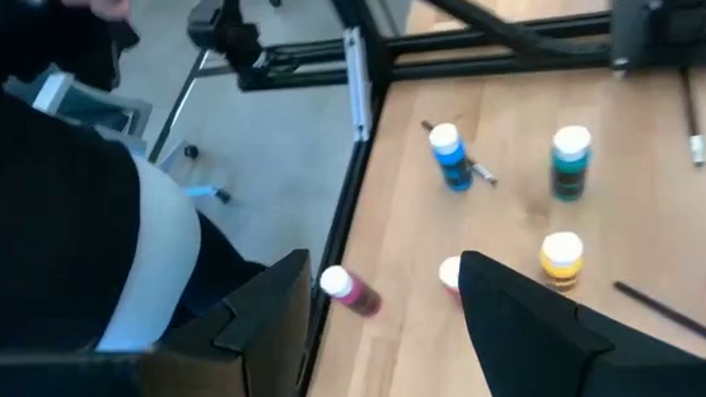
- Let me know the depth of the point at column 392, row 194. Report lengths in cm.
= 54.5
- Has the point at column 199, row 73 got more than 400 cm of space between it and the camera?
= no
- Give the depth of the point at column 687, row 210 relative to the camera. Report lengths in cm.
= 40.4
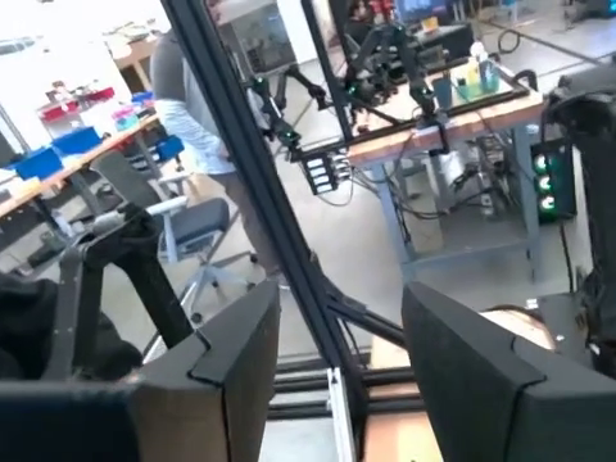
- Let me know the depth of the point at column 461, row 48. Report lengths in cm.
= 314.0
- Has the point at column 376, row 249 got more than 620 cm of space between it and the camera?
= no
- Give the depth of the point at column 325, row 152 relative to the camera. Report lengths in cm.
= 190.9
